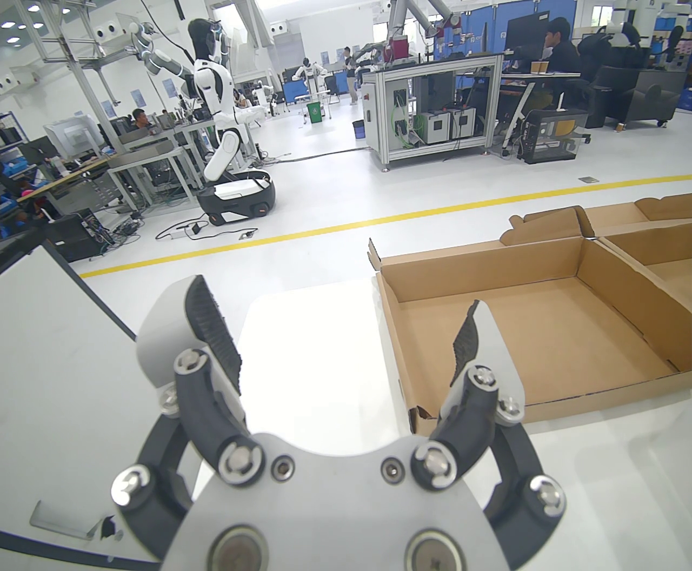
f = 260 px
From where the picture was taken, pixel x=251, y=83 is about 5.6 metres away.
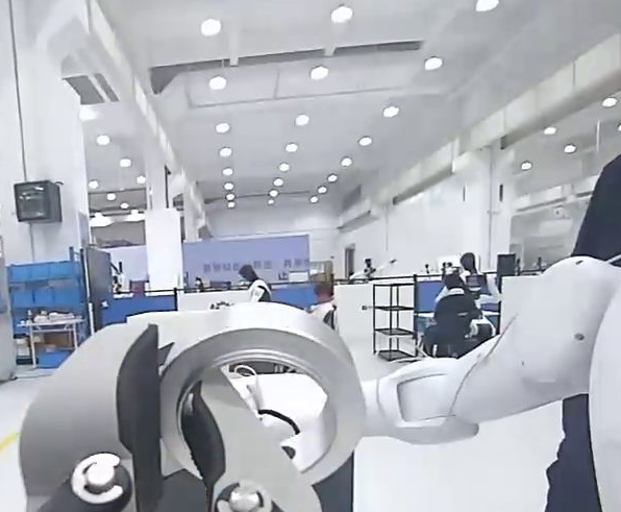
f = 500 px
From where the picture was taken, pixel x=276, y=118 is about 8.7 metres away.
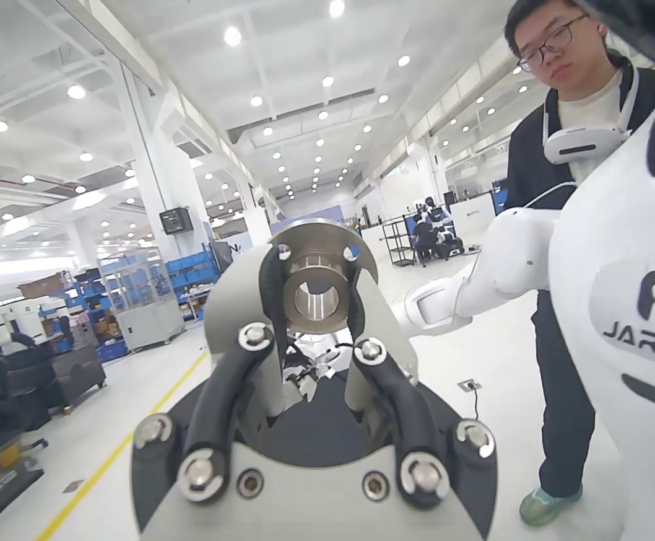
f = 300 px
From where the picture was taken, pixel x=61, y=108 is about 4.8 metres away.
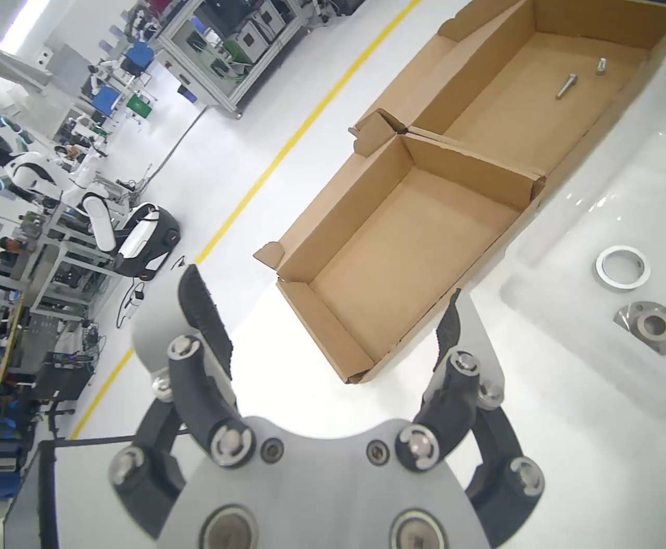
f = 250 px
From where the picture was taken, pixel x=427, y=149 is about 0.4 metres away.
